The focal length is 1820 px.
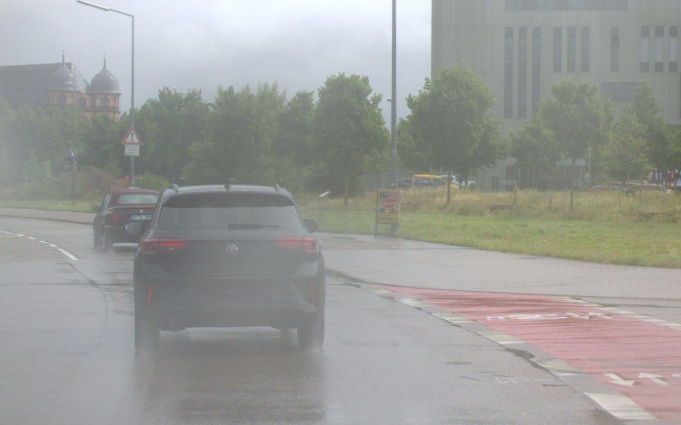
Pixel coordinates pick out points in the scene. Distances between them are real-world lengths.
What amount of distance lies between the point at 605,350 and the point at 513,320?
413 centimetres

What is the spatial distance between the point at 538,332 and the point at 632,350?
307 centimetres

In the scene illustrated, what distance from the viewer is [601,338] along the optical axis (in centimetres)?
1801

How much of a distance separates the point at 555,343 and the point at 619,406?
4.95 metres

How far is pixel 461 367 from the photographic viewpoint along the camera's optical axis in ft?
51.3

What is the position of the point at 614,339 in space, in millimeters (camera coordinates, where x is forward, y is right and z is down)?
(17898, 2693, 1236)

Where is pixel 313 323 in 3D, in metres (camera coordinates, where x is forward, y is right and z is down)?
(16.05, -0.24, 0.98)

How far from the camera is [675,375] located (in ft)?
47.4

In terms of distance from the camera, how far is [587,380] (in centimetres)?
1442

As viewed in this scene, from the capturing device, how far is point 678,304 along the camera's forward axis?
2335 centimetres

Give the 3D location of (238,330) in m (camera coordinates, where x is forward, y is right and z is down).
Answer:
(16.01, -0.90, 1.03)

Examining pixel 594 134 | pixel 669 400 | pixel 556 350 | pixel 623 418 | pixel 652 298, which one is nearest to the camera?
pixel 623 418

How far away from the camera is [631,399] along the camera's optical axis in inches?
507

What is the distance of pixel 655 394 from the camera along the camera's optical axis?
43.2 ft

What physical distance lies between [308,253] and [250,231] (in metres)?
0.55

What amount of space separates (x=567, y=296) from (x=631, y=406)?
1227 centimetres

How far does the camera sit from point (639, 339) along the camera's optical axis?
1784cm

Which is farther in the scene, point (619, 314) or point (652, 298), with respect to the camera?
point (652, 298)

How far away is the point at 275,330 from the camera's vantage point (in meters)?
16.0

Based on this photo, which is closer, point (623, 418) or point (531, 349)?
point (623, 418)

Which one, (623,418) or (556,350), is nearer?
(623,418)

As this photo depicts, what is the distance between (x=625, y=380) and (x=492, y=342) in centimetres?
373

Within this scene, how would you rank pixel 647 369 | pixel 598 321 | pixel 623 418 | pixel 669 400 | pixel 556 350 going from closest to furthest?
pixel 623 418, pixel 669 400, pixel 647 369, pixel 556 350, pixel 598 321
